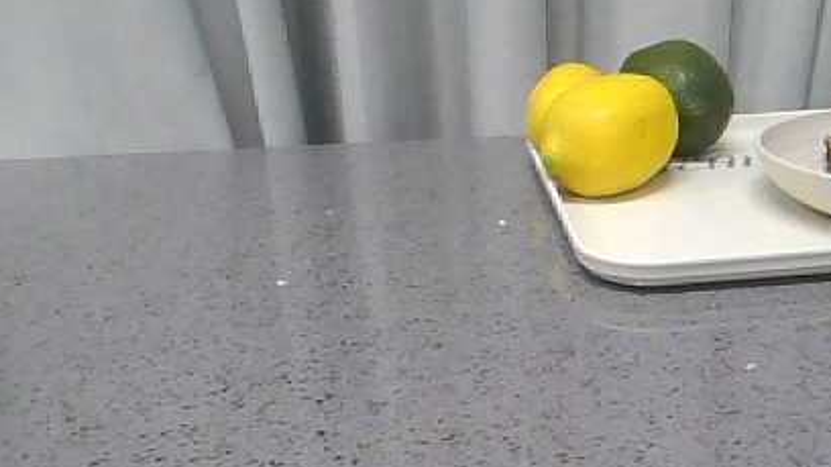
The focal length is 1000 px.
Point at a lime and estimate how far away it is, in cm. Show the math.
Location: (697, 82)
Endpoints: (657, 44), (716, 140)
Apparent size = √((716 - 657)² + (140 - 44)²) = 113 px
Real size ≈ 6.7 cm
Depth = focal length × real size / apparent size = 1000 × 6.7 / 113 = 59.3 cm
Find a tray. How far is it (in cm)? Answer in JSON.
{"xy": [711, 219], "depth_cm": 49.5}
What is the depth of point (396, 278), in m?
0.442
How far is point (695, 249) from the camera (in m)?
0.454
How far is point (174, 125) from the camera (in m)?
0.680
